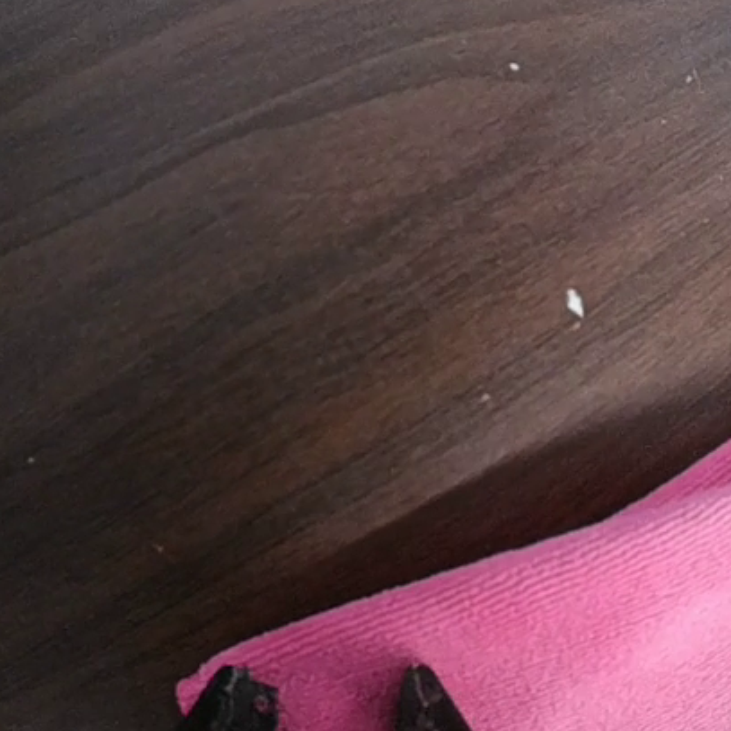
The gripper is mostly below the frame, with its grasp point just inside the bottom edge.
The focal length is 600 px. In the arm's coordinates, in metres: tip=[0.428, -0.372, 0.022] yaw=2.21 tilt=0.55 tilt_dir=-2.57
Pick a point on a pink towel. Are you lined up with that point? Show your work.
Pink towel: at (672, 647)
Going straight down, the gripper lands at: (321, 696)
Error right in the picture ≈ 0.066 m
Error up in the picture ≈ 0.003 m
Picture right, in the arm's axes = (cos(yaw), sin(yaw)) = (cos(2.21), sin(2.21)) = (-0.597, 0.803)
Picture up, in the arm's axes = (-sin(yaw), cos(yaw)) = (-0.803, -0.597)
Move = error right · picture right + error up · picture up = 0.066 · (-0.597, 0.803) + 0.003 · (-0.803, -0.597) = (-0.042, 0.051) m
Target = tip + move = (0.428, -0.372) + (-0.042, 0.051) = (0.386, -0.321) m
Distance to move = √((-0.042)² + 0.051²) = 0.066 m
Lined up (within 0.02 m)? 0.066 ≥ 0.02, so no
